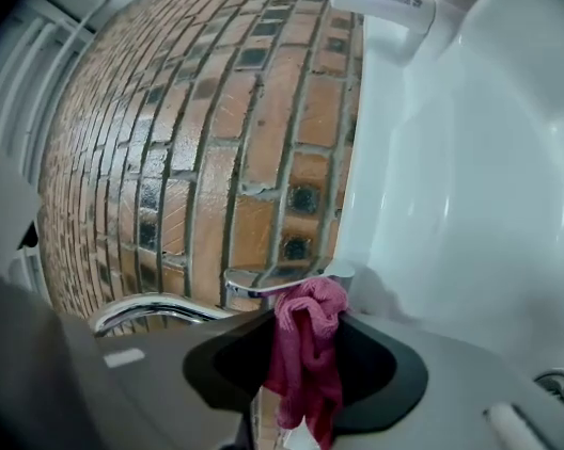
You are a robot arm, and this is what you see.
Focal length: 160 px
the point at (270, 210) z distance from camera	20.0 cm
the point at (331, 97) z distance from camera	17.7 cm
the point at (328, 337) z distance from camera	8.7 cm
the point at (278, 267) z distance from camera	20.1 cm
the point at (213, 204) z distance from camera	21.0 cm
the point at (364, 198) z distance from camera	15.7 cm
